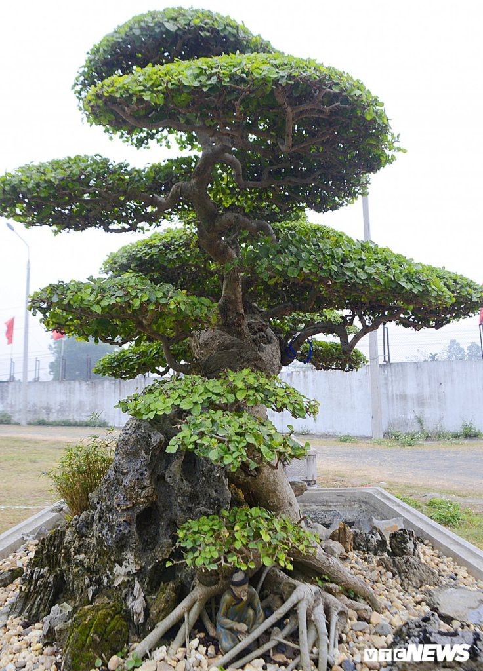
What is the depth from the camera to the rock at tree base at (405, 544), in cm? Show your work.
Opposite edges: (388, 543), (417, 543)
Physical size across the line of sight ≈ 24.5 cm
Size in the image = 417 − 388 = 29 px
Focal length ≈ 490 px
Distance = focal length × physical size / size in the image = 490 × 24.5 / 29 = 414.0 cm
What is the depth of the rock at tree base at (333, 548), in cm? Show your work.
Opposite edges: (321, 542), (346, 554)
Physical size across the line of sight ≈ 22.9 cm
Size in the image = √((346 − 321)² + (554 − 542)²) = 28 px
Distance = focal length × physical size / size in the image = 490 × 22.9 / 28 = 400.8 cm
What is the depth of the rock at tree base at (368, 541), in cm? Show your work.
Opposite edges: (353, 541), (386, 541)
Physical size across the line of sight ≈ 30.3 cm
Size in the image = 386 − 353 = 33 px
Distance = focal length × physical size / size in the image = 490 × 30.3 / 33 = 449.9 cm
